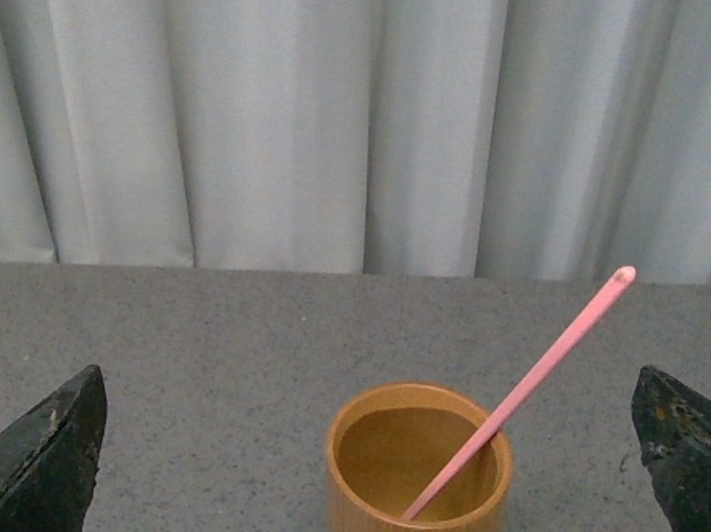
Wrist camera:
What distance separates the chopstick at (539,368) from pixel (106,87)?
16.6 in.

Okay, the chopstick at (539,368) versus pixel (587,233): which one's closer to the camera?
The chopstick at (539,368).

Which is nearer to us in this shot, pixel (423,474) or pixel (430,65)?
Pixel (423,474).

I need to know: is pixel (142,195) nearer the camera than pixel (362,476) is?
No.

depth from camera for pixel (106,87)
20.5 in.

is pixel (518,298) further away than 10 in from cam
Yes.

